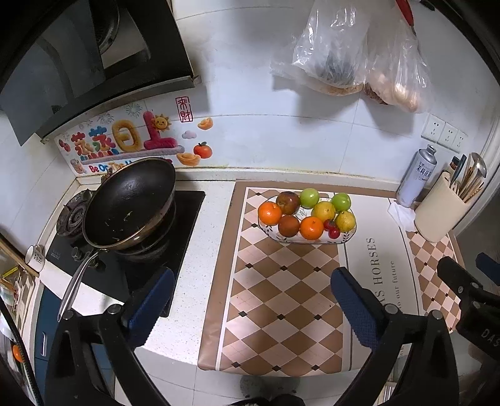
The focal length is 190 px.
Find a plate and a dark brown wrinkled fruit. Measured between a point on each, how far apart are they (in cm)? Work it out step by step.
Plate: at (271, 230), depth: about 50.3 cm
Dark brown wrinkled fruit: at (289, 202), depth: about 49.9 cm
Offset across the image: about 8.8 cm
Depth offset = 50.3 - 49.9 = 0.4 cm
Straight-line distance = sqrt(offset across the image^2 + depth offset^2) = sqrt(8.8^2 + 0.4^2) = 8.8 cm
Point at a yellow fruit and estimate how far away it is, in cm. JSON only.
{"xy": [346, 220], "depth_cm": 45.6}
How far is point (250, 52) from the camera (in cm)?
33.3
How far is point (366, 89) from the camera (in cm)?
33.5
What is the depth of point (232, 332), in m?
0.354
